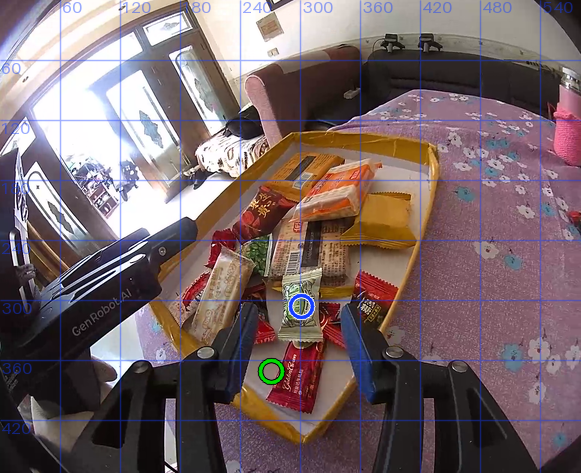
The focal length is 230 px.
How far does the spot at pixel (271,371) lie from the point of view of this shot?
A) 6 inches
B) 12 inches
A) 6 inches
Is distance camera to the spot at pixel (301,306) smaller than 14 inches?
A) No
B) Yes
B) Yes
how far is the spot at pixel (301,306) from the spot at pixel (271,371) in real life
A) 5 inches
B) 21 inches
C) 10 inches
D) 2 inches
D) 2 inches
